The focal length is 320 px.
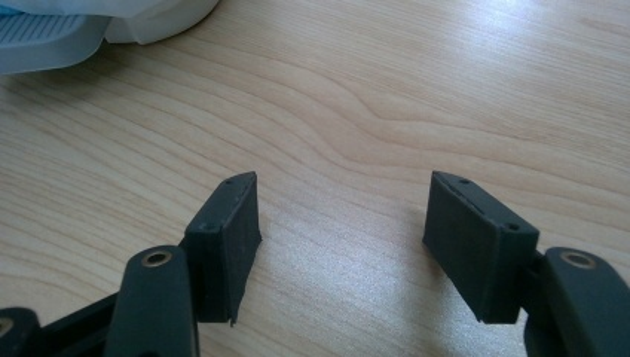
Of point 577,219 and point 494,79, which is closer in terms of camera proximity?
point 577,219

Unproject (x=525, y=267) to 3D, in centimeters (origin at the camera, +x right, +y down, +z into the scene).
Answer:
(4.3, 1.8, 6.6)

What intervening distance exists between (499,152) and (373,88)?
0.059 meters

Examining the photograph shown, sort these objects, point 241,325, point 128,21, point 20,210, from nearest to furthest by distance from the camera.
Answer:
1. point 241,325
2. point 20,210
3. point 128,21

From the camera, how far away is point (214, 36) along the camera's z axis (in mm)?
165

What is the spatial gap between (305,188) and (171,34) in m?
0.109

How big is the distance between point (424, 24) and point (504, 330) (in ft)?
0.474

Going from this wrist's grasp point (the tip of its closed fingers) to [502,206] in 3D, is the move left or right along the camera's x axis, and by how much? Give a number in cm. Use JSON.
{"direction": "right", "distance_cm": 3.4}

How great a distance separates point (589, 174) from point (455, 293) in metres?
0.074

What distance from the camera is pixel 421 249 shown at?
0.109 m

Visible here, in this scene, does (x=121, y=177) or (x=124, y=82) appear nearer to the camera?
(x=121, y=177)

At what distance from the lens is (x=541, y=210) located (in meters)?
0.115

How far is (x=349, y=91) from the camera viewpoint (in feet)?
0.475

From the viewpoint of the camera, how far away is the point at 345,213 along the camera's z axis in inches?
4.55

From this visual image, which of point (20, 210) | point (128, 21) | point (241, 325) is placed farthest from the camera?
point (128, 21)

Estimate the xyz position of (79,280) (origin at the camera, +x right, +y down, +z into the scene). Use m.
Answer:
(-0.077, 0.033, 0.105)

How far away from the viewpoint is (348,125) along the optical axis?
13.5 cm

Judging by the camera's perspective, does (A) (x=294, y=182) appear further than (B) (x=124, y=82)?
No

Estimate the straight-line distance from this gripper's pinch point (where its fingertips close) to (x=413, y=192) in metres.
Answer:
0.029

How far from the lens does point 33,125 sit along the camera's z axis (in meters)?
0.136

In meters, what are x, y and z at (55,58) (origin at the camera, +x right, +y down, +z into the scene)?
(-0.097, -0.045, 0.121)

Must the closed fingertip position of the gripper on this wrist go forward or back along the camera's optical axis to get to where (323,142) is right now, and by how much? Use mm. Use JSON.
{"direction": "forward", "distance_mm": 19}

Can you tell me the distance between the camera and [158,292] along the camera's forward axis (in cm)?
5.7

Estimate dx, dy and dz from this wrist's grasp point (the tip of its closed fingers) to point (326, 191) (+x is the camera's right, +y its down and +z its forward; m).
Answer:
(-0.004, -0.002, 0.008)

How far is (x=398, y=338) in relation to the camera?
0.311 ft

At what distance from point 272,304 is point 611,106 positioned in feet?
0.532

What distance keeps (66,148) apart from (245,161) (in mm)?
75
